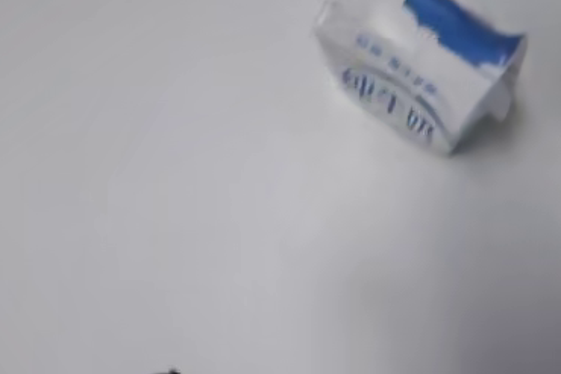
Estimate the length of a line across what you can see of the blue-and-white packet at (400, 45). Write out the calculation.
Actual span ~ 7.3 cm
Edge pixels: (328, 0), (507, 113)
Span in the image = sqrt((507 - 328)**2 + (113 - 0)**2) = 212 px
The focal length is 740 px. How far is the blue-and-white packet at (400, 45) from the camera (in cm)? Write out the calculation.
Distance = focal length * actual span / span in the image = 740 * 7.3 / 212 = 25.5 cm
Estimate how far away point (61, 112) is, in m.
0.357
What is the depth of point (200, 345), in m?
0.354
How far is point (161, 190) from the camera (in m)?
0.355
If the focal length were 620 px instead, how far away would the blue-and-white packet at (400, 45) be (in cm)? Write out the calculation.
Distance = focal length * actual span / span in the image = 620 * 7.3 / 212 = 21.3 cm
